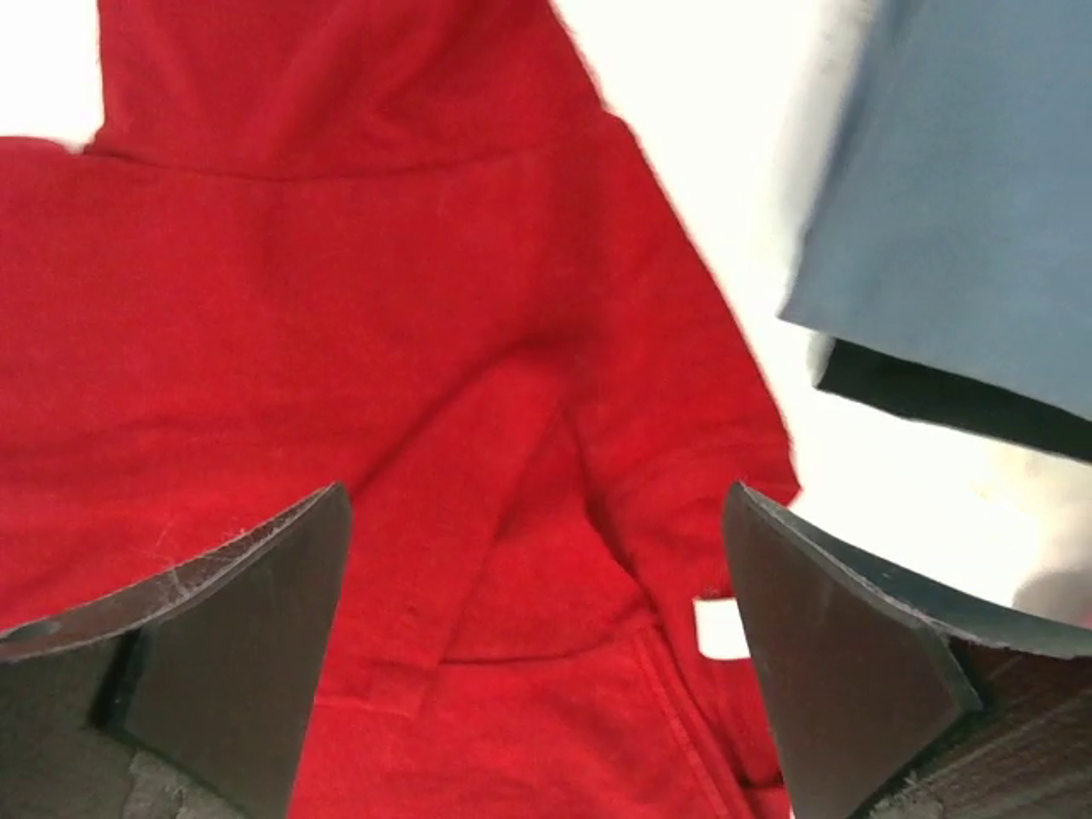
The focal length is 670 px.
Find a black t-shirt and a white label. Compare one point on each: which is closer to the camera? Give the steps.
Black t-shirt: at (956, 403), depth ≈ 26.2 cm
White label: at (720, 627), depth ≈ 30.5 cm
Comparison: 26.2 < 30.5
Answer: black t-shirt
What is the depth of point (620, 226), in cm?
27.6
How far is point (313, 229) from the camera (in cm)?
27.5
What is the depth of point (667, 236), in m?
0.278
